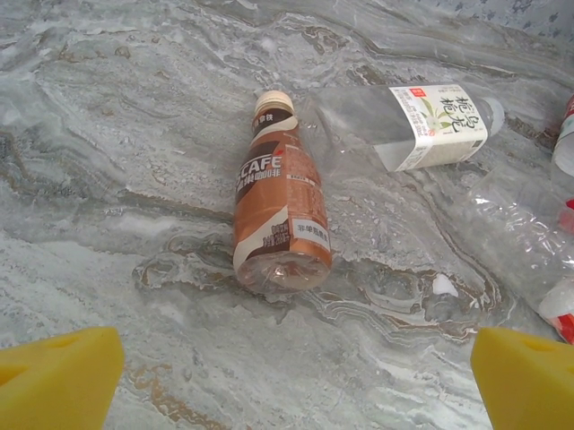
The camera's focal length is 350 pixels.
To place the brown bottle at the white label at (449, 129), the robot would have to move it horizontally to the right in the image.
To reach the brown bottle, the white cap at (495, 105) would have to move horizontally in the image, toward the left.
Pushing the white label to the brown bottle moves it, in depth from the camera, closer
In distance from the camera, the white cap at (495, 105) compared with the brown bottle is farther.
